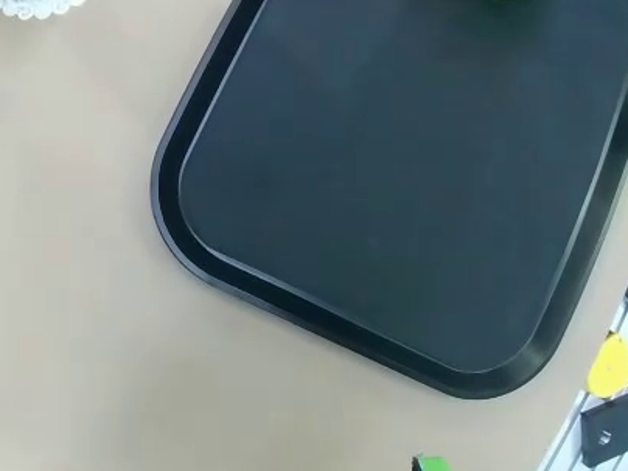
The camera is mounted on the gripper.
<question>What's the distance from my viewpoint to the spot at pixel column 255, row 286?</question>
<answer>30.8 cm</answer>
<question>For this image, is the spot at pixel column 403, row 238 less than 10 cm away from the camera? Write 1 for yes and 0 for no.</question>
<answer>0</answer>
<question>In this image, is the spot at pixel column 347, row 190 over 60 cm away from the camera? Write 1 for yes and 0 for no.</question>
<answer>0</answer>
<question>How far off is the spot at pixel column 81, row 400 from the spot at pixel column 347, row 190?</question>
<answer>19.7 cm</answer>
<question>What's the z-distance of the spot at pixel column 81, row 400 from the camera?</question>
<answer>30.1 cm</answer>
